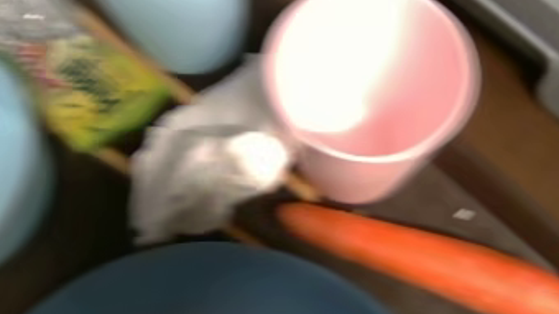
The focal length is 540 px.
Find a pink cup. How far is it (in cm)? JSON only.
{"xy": [372, 68], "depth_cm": 23.4}
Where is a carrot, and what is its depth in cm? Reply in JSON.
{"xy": [479, 277], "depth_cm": 23.4}
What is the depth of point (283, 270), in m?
0.214
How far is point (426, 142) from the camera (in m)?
0.192
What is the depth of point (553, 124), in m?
0.289
